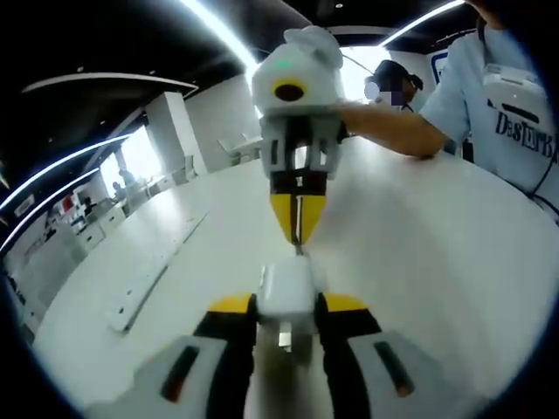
What's the depth of the spot at pixel (309, 242) in this frame? Answer: Approximately 19.1 cm.
distance the spot at pixel (247, 222) and the spot at pixel (309, 242) Answer: Approximately 11.4 cm.
What's the camera's distance to the spot at pixel (218, 162)? Answer: Approximately 473.6 cm.
